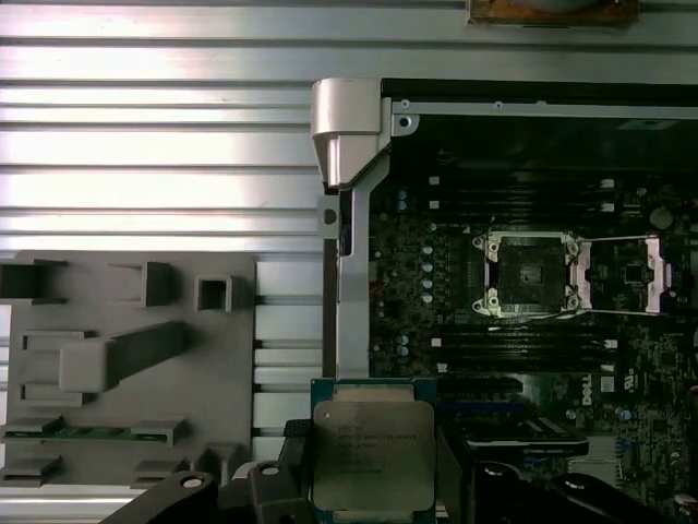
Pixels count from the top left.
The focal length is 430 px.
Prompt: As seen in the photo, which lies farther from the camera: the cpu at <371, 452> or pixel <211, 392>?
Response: pixel <211, 392>

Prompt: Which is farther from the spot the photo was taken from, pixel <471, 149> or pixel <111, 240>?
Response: pixel <111, 240>

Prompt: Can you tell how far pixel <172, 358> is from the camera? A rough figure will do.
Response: approx. 39 cm

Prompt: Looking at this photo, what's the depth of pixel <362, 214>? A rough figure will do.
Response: approx. 24 cm

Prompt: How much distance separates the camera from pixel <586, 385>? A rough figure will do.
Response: approx. 37 cm

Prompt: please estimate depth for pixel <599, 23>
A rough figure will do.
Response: approx. 40 cm

